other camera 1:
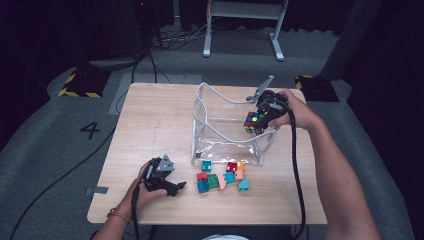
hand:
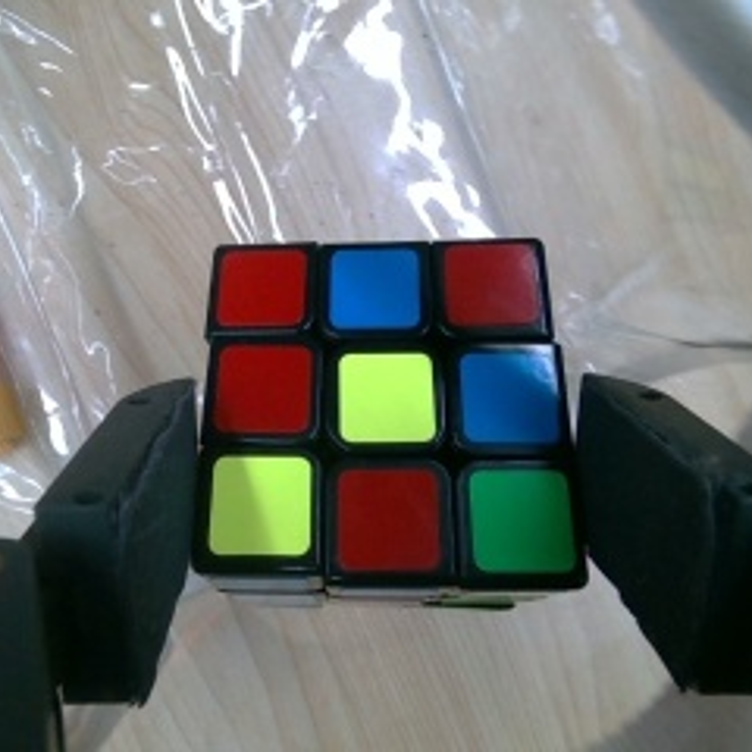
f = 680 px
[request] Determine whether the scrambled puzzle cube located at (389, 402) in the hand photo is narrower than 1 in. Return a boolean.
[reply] False
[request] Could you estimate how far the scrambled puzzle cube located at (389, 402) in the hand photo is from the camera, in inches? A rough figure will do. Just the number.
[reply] 4
